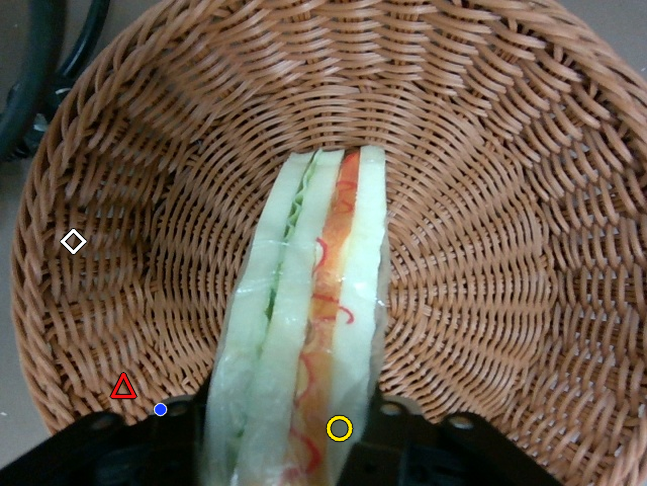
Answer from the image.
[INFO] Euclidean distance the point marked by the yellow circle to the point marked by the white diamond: 146mm
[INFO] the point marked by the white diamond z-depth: 177mm
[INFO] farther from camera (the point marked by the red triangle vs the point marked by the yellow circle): The point marked by the red triangle
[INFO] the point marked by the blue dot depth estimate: 115mm
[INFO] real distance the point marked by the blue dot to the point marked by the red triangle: 102mm
